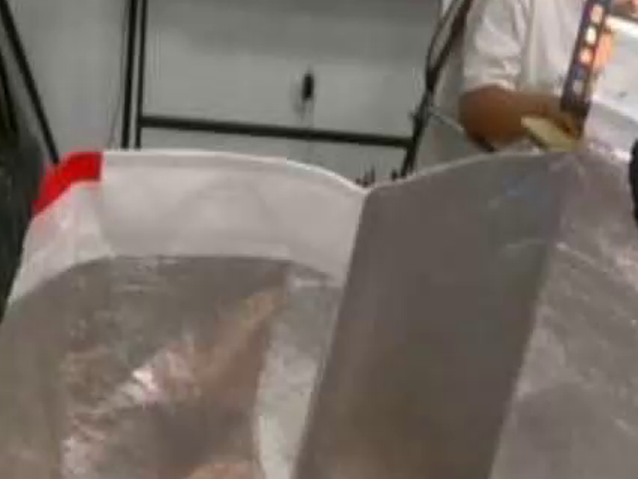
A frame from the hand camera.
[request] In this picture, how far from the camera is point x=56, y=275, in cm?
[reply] 24.6 centimetres
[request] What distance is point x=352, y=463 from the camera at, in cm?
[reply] 30.9 centimetres
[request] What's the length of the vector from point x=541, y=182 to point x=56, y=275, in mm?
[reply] 176 millimetres
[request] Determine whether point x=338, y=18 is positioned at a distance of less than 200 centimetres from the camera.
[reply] No
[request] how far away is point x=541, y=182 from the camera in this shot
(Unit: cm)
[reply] 27.7 centimetres
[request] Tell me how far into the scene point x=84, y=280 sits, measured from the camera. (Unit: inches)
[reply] 9.9 inches
